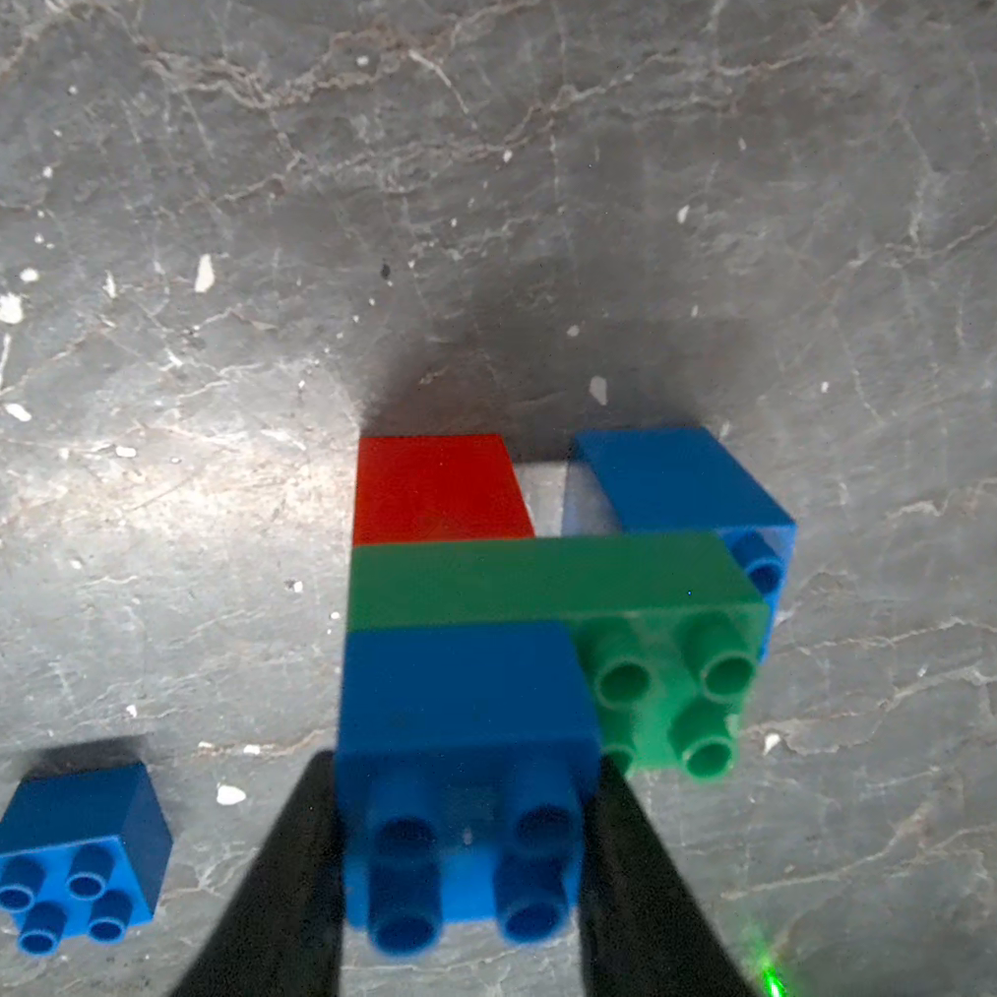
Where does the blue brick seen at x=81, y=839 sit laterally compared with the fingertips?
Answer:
From here, 3.7in left.
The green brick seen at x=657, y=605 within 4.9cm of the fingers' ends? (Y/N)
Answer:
Y.
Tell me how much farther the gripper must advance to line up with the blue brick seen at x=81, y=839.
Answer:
1.4in along the approach axis.
